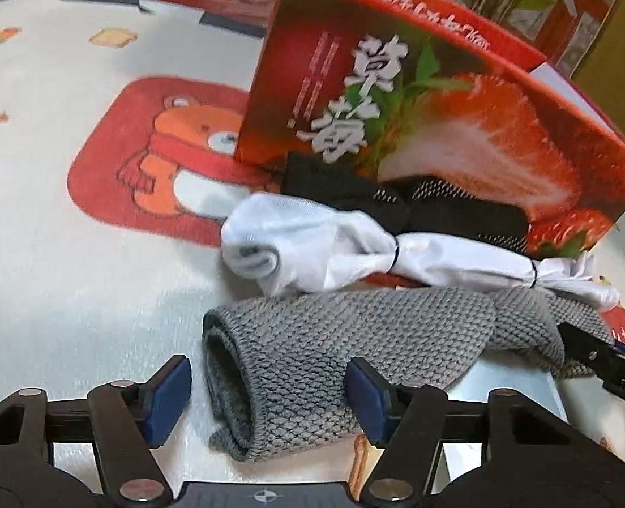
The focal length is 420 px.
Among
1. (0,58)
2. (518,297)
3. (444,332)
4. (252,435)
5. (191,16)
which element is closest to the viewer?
(252,435)

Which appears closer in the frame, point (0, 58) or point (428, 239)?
point (428, 239)

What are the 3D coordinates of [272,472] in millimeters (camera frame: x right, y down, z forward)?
(-14, 87, 152)

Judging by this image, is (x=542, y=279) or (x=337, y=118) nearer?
(x=337, y=118)

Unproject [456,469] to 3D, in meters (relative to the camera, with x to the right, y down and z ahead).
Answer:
(0.068, 0.097, 0.170)

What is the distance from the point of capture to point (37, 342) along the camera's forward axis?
0.147 m

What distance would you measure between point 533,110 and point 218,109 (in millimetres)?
227

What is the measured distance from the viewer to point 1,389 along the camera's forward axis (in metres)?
0.128

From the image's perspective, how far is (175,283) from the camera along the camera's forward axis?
19.5 cm

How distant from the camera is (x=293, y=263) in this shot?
18.7 cm

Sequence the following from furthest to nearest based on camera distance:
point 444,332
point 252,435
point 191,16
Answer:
point 191,16, point 444,332, point 252,435

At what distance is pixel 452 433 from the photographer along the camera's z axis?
9.3 cm

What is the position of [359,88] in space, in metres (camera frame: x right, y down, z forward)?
(0.028, -0.095, 0.229)

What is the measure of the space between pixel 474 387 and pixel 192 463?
153mm

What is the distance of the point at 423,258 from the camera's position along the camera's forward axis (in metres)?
0.239

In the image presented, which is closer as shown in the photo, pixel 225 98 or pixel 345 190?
pixel 345 190

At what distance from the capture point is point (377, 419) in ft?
0.351

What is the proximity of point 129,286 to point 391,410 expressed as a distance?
13.6cm

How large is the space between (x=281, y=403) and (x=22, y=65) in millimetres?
338

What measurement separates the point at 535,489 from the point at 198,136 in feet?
0.908

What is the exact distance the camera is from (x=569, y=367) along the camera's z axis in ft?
0.784

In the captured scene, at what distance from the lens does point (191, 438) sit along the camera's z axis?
0.150 m

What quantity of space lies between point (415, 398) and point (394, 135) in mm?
190
